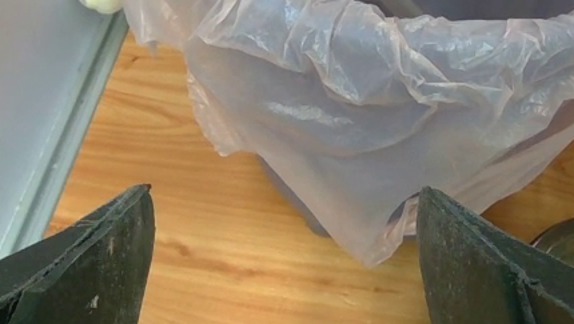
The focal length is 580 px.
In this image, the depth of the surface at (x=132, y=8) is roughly 206 mm.
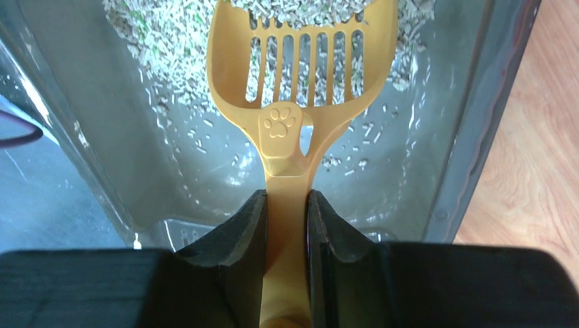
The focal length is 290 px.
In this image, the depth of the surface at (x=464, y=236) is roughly 281 mm.
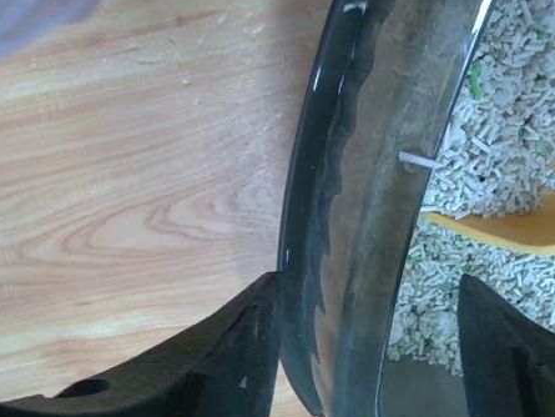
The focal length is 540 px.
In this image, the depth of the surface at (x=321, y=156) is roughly 164 mm.
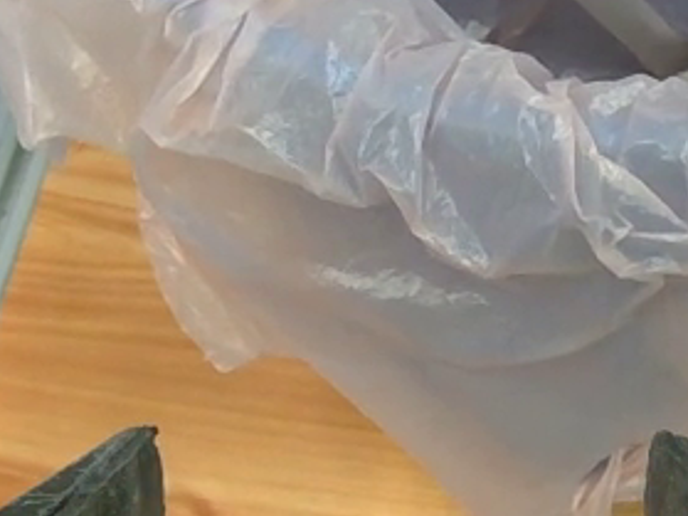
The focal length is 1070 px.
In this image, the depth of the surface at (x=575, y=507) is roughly 222 mm.
